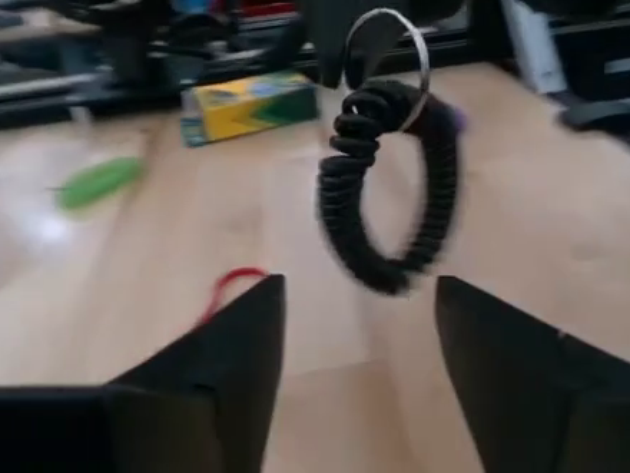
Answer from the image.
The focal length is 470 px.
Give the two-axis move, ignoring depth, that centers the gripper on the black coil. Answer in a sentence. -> The move is 0.2 cm to the right and 4.5 cm up.
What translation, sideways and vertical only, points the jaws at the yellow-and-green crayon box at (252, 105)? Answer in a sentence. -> Shift it 6.7 cm to the left and 1.4 cm up.
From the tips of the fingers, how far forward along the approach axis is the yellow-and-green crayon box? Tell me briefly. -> 28.9 cm.
